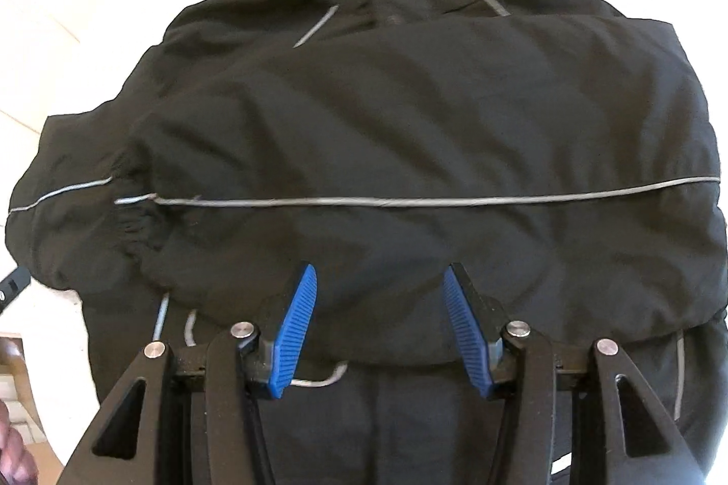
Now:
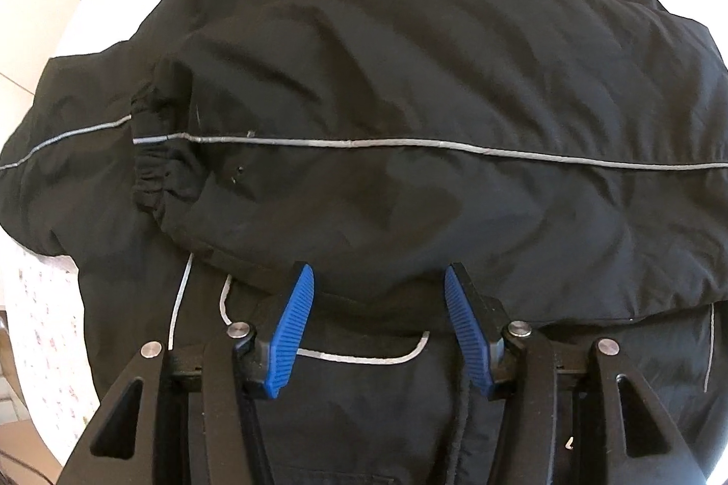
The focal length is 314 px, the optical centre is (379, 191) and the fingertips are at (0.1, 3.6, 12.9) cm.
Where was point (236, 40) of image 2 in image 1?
[182, 118]
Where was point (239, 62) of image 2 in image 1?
[184, 137]
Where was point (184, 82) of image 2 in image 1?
[146, 155]
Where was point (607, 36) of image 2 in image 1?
[537, 61]
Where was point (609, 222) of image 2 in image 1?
[534, 259]
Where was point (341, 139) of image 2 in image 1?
[263, 199]
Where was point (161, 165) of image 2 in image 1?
[137, 221]
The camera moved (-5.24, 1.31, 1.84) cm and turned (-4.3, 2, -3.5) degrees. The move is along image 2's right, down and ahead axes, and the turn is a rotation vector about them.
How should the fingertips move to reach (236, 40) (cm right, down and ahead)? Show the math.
In image 1: (182, 118)
Lens distortion: too large to triangulate
Depth ≈ 14.7 cm
Right of the camera ≈ -8.0 cm
Down from the camera ≈ -8.4 cm
Offset = (right, down, depth) - fingertips = (-8.0, -8.4, 14.7) - (0.1, 3.6, 12.9) = (-8.1, -12.0, 1.8) cm
Between the fingers? no
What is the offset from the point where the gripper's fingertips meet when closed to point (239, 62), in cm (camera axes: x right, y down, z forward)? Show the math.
In image 1: (184, 137)
Lens distortion: too large to triangulate
Depth ≈ 14.5 cm
Right of the camera ≈ -7.5 cm
Down from the camera ≈ -6.9 cm
Offset = (right, down, depth) - fingertips = (-7.5, -6.9, 14.5) - (0.1, 3.6, 12.9) = (-7.6, -10.5, 1.6) cm
Between the fingers? no
